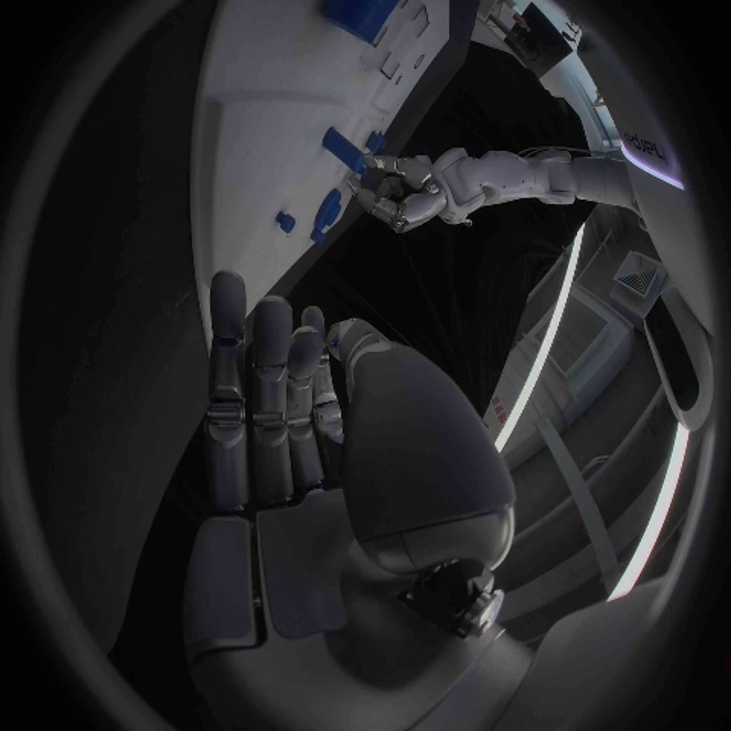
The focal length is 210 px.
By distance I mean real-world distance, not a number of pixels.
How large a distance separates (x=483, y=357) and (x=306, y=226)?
1202 millimetres

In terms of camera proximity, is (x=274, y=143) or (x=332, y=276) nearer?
(x=274, y=143)

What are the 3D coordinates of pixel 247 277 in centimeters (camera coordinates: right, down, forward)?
(-10.2, -6.4, 16.5)

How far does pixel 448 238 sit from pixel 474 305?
13.15 inches

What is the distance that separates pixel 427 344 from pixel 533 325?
275.5 cm

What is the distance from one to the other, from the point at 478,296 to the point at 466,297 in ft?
0.35

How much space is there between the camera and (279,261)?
0.24 meters

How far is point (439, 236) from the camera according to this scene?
81.5 cm

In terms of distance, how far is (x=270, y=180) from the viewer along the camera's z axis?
109 millimetres

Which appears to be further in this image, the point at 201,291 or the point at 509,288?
the point at 509,288

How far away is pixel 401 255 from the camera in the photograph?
0.77 m

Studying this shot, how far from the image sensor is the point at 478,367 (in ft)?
3.69

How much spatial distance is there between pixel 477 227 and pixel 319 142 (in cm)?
105.9

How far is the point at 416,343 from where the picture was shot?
86.4 cm

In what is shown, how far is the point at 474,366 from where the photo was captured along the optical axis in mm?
1098

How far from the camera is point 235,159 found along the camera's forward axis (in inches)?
2.77

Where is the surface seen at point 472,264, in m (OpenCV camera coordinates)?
(0.580, -0.413, 0.913)

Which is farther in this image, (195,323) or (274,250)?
(274,250)

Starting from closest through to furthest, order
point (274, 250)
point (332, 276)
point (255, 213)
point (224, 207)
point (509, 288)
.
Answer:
point (224, 207), point (255, 213), point (274, 250), point (332, 276), point (509, 288)

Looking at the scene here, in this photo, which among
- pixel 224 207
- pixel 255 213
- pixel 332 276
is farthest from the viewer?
pixel 332 276

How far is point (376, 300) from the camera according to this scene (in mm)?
741

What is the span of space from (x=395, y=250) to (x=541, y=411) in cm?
229.0

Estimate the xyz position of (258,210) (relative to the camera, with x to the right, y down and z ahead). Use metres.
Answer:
(-0.071, -0.086, 0.118)
